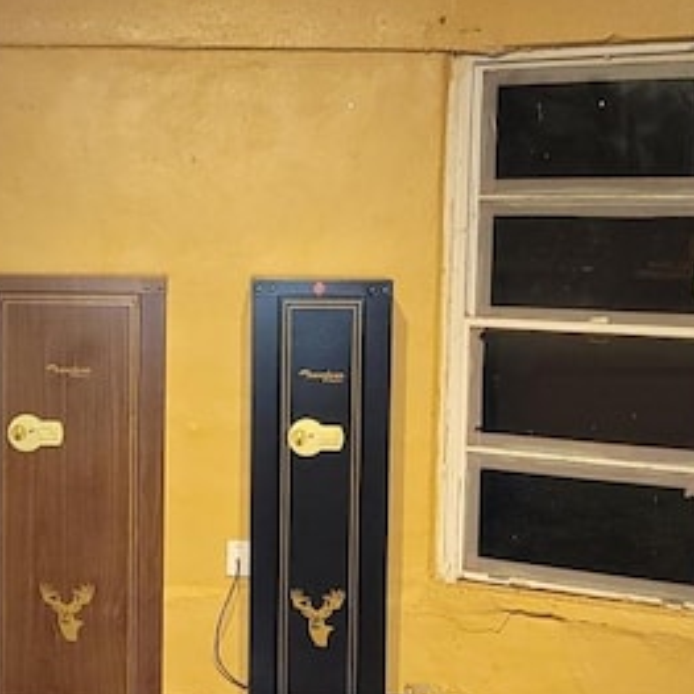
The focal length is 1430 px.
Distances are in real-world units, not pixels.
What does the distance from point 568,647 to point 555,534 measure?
355 millimetres

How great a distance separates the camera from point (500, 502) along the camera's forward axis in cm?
472

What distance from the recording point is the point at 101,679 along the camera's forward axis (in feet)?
14.2

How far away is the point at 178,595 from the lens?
15.2 feet

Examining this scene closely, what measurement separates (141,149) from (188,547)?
1.30m

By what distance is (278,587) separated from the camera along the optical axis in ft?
14.5

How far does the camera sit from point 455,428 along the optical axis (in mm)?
4727

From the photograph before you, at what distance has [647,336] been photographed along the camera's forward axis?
4506 millimetres

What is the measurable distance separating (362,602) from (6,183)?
174 centimetres

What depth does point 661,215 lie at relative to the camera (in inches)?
176

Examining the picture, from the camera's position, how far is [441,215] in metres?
4.66

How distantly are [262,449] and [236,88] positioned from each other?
3.80ft

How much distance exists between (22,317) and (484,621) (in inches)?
69.6

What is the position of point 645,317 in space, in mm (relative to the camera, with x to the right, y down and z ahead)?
(896, -87, 4497)

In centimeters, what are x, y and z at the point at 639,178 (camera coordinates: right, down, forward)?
(88, -51, 451)

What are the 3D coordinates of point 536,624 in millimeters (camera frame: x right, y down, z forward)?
(591, 876, 4607)

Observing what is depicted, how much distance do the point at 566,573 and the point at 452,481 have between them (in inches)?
17.9

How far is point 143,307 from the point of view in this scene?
14.2 feet
